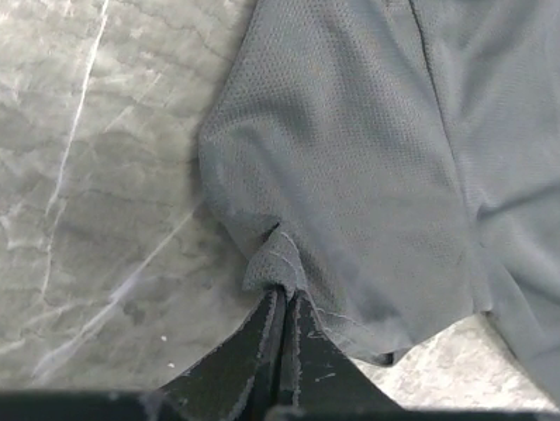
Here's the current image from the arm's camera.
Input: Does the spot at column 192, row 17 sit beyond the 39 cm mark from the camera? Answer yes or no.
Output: no
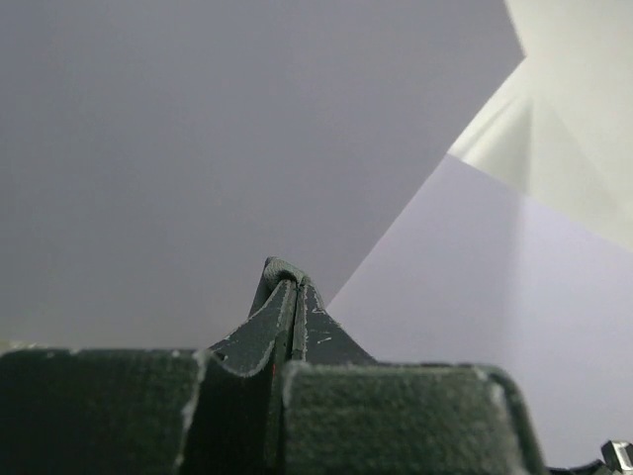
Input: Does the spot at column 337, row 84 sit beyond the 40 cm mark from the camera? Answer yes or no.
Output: yes
